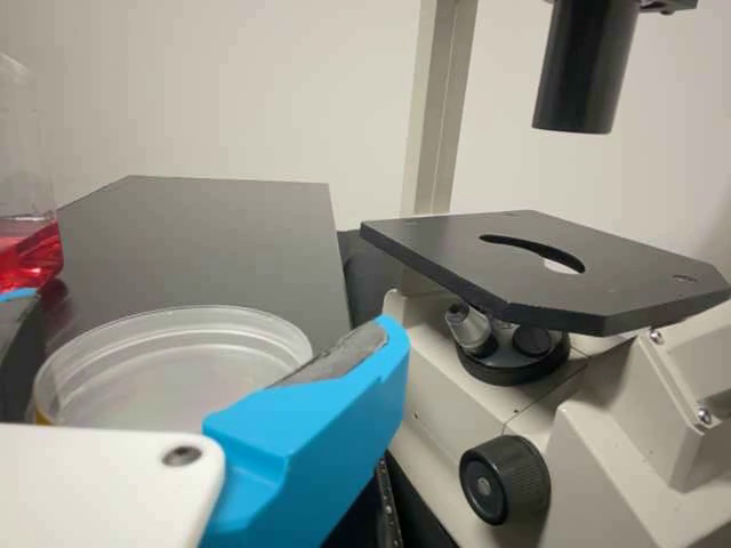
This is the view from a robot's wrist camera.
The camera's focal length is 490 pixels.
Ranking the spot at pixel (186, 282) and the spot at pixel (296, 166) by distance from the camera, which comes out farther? The more distant is the spot at pixel (296, 166).
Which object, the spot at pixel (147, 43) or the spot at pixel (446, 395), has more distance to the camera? Probably the spot at pixel (147, 43).
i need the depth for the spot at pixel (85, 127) That's 99.3 centimetres.
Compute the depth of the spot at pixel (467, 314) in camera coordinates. Its depth is about 32.0 centimetres.
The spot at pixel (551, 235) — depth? That's 38.3 centimetres.
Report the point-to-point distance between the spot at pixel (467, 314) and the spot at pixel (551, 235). 11.3 centimetres or so.
